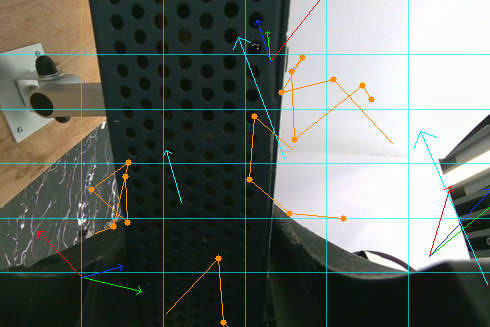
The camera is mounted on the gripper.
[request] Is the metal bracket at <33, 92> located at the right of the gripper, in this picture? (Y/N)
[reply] N
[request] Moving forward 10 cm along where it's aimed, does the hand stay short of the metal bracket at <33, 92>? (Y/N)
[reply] Y
